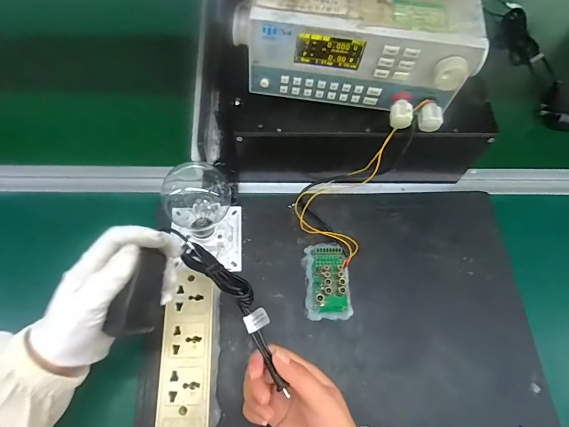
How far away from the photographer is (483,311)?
422mm

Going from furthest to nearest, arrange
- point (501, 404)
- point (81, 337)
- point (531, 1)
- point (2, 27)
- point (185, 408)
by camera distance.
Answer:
point (531, 1) > point (2, 27) > point (501, 404) > point (185, 408) > point (81, 337)

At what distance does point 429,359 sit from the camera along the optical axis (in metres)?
0.401

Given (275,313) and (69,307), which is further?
(275,313)

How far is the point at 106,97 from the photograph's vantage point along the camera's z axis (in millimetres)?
969

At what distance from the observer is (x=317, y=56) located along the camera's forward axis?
0.370 m

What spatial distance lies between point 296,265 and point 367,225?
11.0cm

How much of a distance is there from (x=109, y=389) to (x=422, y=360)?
341mm

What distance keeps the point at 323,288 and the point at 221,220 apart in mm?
152

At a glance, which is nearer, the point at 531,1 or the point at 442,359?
the point at 442,359

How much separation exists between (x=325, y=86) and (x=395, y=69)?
0.069 metres

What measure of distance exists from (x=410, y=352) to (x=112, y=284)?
32.1 centimetres

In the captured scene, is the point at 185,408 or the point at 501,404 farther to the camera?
the point at 501,404

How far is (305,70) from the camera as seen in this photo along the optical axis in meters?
0.382

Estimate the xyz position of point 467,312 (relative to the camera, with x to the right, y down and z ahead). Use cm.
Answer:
(21.2, 11.5, 42.3)

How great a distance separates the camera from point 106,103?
976 millimetres

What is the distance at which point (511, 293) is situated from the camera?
0.436m

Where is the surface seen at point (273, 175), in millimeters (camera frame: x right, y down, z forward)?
(-16, -52, 506)

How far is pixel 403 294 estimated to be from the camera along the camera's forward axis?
43.3cm

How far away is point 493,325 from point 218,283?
0.317m

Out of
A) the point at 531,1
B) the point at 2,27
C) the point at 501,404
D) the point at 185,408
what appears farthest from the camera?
the point at 531,1

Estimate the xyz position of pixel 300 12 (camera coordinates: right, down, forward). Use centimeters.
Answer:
(1.4, -18.1, 34.2)

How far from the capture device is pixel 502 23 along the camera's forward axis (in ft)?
2.244
